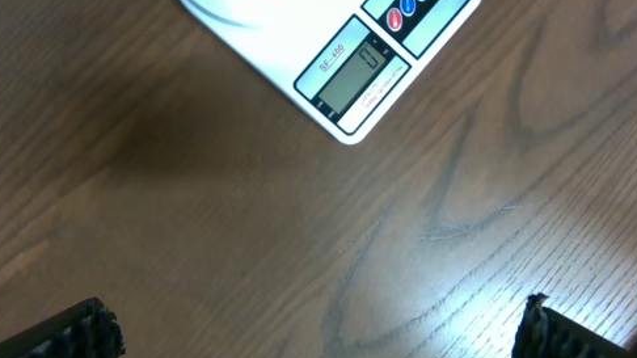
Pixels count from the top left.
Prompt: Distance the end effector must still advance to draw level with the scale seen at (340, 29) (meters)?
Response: about 0.242 m

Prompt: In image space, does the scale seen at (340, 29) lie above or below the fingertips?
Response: above

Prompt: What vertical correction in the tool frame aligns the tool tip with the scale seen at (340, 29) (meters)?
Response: up 0.036 m

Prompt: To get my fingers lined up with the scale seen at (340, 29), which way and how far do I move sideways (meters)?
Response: right 0.014 m

